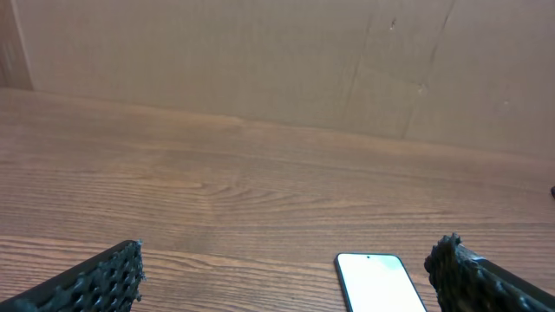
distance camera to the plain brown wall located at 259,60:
56.9 centimetres
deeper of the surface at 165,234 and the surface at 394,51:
The surface at 394,51
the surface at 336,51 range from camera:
56.2 centimetres
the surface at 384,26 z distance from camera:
54.0 centimetres
